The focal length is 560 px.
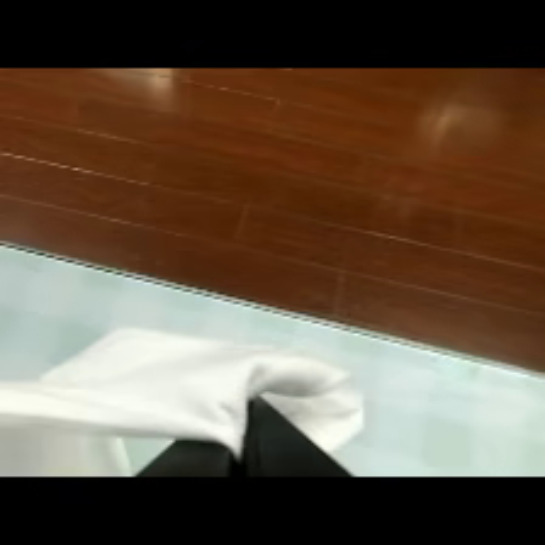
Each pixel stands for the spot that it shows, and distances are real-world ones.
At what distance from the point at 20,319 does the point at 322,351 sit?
0.836 ft

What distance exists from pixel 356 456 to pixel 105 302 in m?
0.24

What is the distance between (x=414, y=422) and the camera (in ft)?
1.47

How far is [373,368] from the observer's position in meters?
0.47

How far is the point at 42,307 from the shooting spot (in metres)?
0.48

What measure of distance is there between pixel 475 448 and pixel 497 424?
0.094 feet

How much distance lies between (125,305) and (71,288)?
0.164 ft

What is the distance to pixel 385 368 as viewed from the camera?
0.47 metres

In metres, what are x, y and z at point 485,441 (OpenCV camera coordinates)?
(0.197, 0.109, 0.443)

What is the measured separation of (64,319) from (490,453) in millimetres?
361

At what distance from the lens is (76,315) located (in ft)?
1.56

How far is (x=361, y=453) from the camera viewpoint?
43.5 cm

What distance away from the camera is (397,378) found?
464mm

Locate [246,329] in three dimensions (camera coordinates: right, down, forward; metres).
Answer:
(0.009, 0.022, 0.477)

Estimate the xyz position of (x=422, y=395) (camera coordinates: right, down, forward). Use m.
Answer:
(0.153, 0.075, 0.459)

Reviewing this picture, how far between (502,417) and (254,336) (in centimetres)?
21.0

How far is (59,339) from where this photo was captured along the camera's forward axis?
0.46 meters

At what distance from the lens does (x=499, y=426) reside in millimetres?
448
